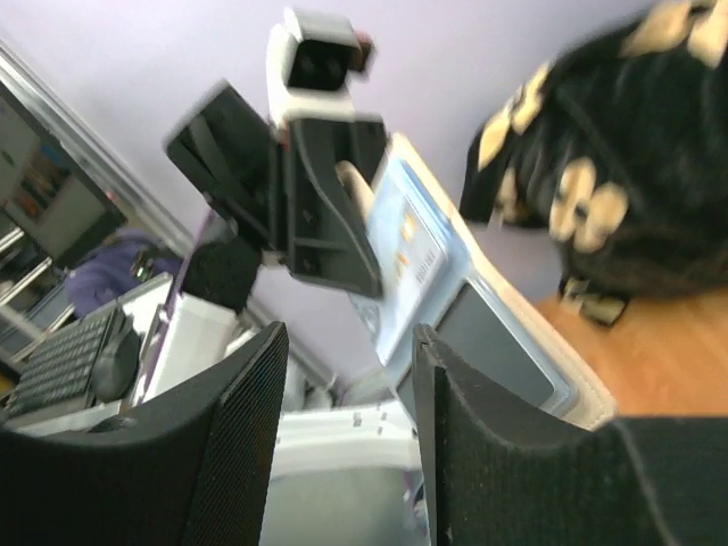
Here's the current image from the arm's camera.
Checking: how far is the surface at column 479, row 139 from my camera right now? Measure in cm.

60.6 cm

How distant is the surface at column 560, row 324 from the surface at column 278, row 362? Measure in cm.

65.7 cm

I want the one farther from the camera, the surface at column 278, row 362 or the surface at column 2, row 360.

the surface at column 2, row 360

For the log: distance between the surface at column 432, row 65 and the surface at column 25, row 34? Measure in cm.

52.7 cm

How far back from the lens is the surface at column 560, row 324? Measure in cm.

70.4 cm

